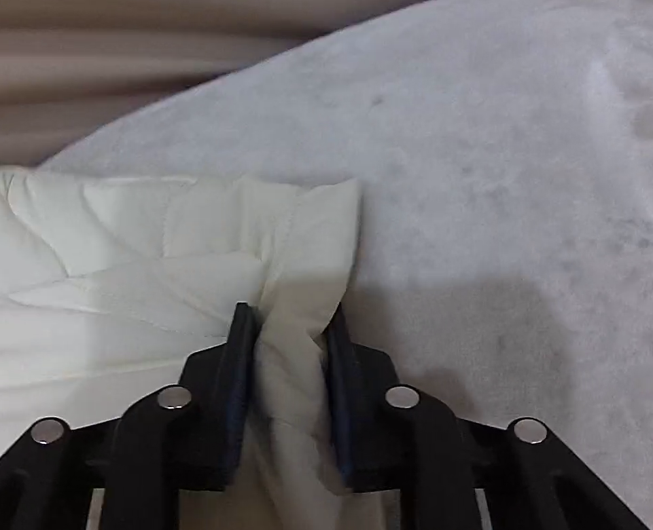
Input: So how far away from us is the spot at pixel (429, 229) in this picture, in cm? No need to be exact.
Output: Roughly 13 centimetres
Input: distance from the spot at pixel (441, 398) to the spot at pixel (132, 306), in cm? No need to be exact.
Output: Roughly 11 centimetres
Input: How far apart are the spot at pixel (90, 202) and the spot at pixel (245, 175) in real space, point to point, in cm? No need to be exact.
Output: Roughly 7 centimetres
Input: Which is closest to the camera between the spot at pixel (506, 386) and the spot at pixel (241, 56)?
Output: The spot at pixel (506, 386)
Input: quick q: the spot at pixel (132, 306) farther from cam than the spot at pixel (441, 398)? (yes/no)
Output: Yes
